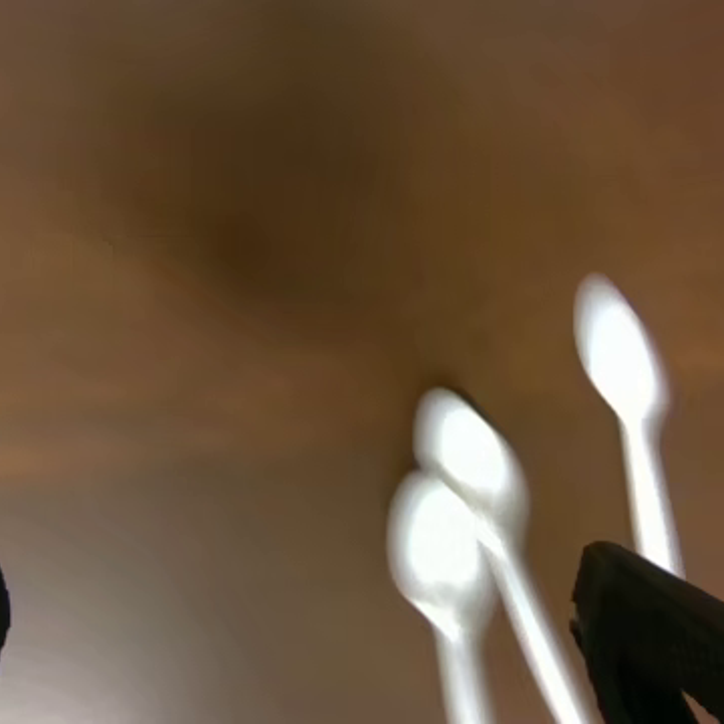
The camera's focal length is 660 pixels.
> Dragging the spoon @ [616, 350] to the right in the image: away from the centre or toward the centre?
away from the centre
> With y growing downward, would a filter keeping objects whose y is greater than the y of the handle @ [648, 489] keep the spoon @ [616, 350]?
no
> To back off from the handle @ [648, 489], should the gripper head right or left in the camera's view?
left
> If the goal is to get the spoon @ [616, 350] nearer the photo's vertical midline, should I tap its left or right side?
right
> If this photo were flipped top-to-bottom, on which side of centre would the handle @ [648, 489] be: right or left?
right
